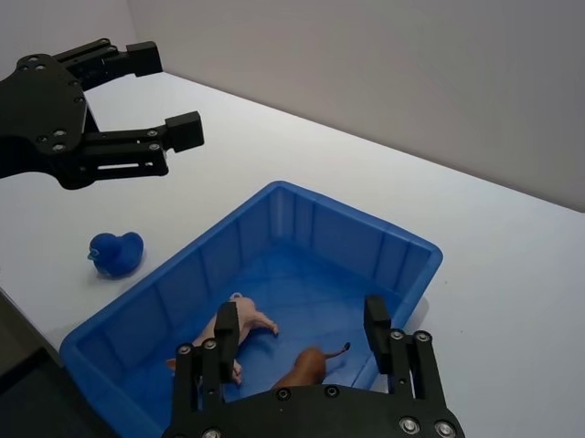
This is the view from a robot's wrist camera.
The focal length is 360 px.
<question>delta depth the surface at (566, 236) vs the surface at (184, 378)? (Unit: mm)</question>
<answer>roughly 286 millimetres</answer>
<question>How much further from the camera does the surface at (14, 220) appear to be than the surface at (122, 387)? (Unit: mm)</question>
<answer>roughly 153 millimetres</answer>
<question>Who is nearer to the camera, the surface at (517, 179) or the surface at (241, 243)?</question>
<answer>the surface at (241, 243)</answer>
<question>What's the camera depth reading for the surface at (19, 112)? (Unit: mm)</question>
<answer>roughly 172 millimetres</answer>
